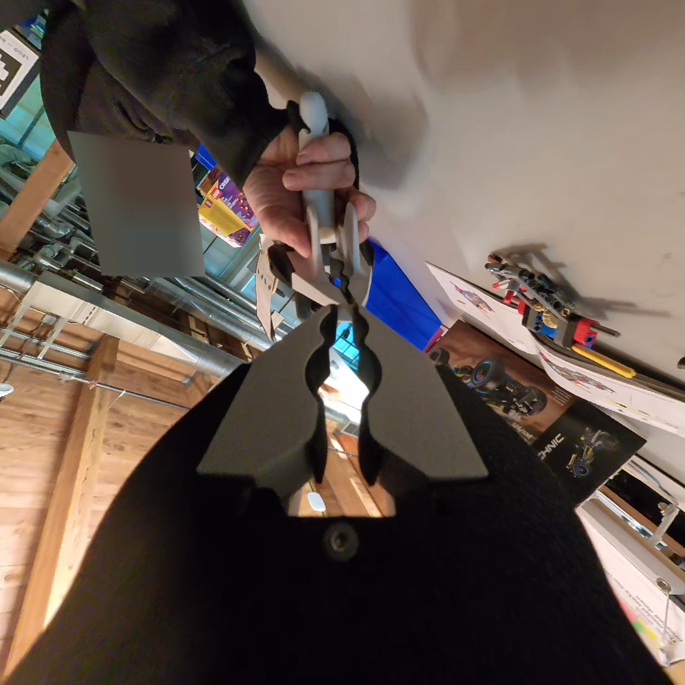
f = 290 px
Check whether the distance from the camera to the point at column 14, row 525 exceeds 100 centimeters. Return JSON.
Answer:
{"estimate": true}
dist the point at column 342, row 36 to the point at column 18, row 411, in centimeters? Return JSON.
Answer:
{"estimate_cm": 383.3}
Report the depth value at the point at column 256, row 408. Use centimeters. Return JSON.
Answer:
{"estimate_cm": 8.1}
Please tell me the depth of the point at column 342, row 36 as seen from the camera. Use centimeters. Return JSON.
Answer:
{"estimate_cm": 14.9}
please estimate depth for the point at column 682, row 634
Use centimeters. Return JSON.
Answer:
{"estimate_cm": 30.7}
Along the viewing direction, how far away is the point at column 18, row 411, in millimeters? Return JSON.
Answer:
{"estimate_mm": 2596}
